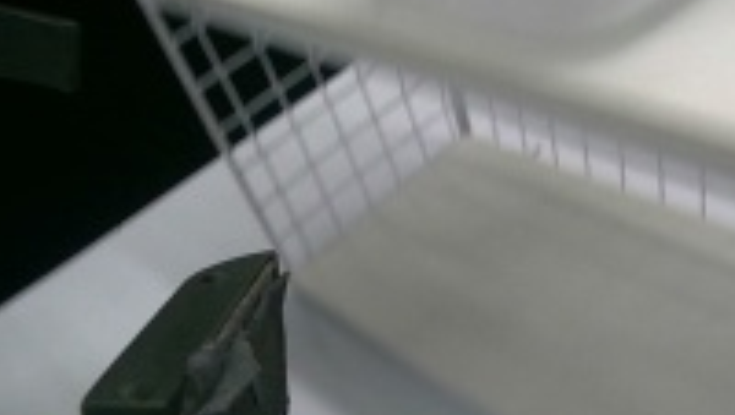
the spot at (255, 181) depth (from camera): 0.605 m.
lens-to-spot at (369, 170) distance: 0.565 m.
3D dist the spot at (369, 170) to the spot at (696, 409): 0.296 m.
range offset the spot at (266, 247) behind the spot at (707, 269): 0.153 m.
